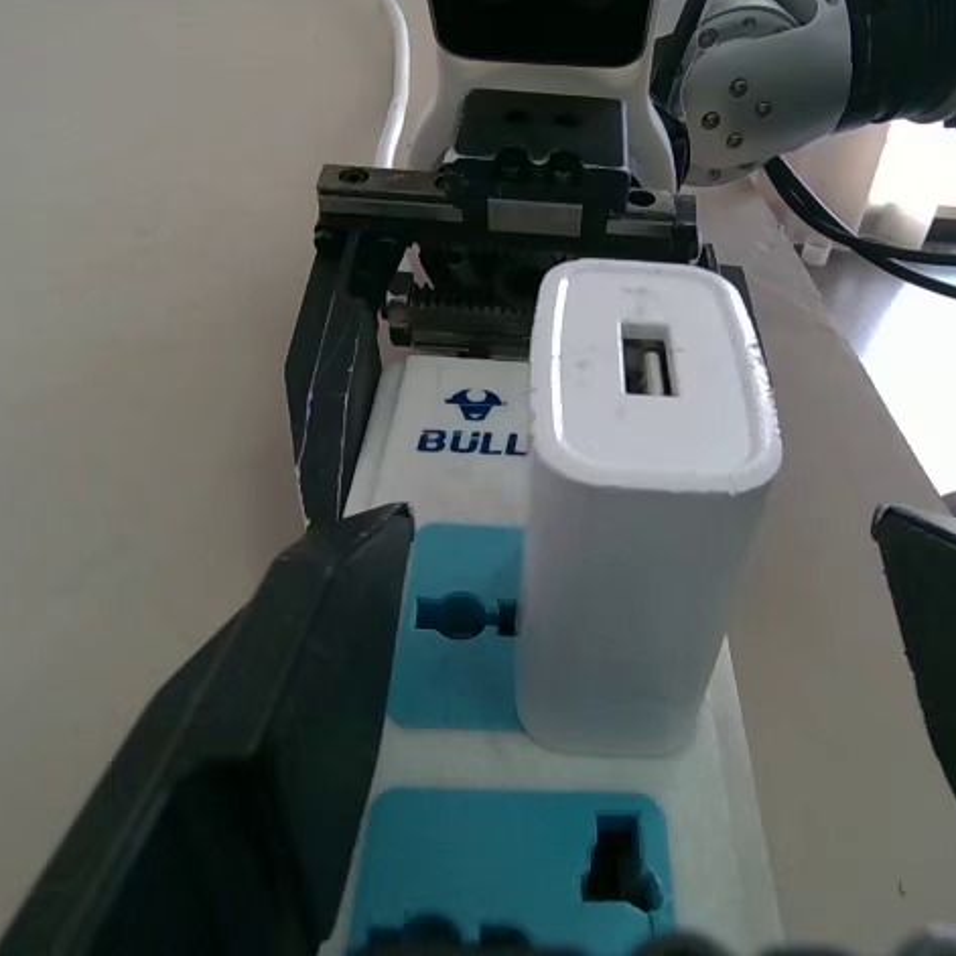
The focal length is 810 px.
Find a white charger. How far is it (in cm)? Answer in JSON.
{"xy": [654, 419], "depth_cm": 7.8}
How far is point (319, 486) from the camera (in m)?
0.140
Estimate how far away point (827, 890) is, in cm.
12.1
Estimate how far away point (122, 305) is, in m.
0.214
